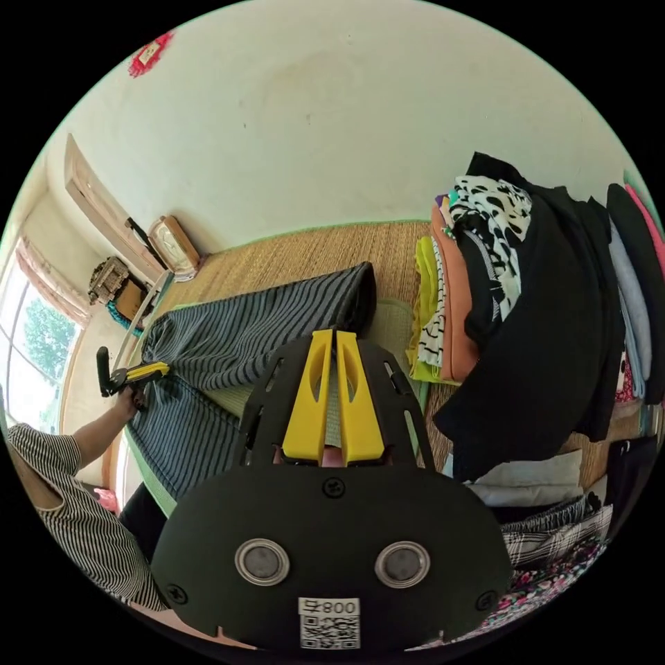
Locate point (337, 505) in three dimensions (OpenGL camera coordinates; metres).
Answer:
(0.001, -0.044, -0.040)

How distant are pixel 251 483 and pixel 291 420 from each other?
0.028 m

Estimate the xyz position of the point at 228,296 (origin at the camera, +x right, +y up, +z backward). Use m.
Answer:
(-0.289, 0.111, -0.470)

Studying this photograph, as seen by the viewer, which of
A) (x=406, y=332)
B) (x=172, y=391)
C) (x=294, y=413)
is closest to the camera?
(x=294, y=413)

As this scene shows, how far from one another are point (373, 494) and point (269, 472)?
0.030m

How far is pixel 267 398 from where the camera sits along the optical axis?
75mm

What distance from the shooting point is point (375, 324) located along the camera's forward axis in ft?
0.944

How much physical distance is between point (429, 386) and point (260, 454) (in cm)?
23.0

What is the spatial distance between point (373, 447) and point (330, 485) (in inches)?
0.82

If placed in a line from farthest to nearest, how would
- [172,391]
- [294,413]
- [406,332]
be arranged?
[172,391], [406,332], [294,413]

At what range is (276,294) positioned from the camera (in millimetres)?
378

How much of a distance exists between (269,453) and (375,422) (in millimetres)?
40

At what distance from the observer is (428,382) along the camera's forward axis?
0.232 metres

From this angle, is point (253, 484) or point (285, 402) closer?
point (253, 484)

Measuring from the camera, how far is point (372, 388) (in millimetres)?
81

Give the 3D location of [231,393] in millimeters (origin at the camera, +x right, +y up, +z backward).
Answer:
(-193, -105, -322)

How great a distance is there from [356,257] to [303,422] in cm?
35.7

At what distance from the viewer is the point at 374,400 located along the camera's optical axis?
76mm

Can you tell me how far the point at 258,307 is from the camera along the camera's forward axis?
15.12 inches

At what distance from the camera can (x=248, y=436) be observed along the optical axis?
6.2 centimetres

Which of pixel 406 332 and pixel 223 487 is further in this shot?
pixel 406 332

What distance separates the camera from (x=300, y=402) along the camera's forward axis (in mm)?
75

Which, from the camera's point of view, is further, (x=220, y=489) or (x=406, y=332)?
(x=406, y=332)
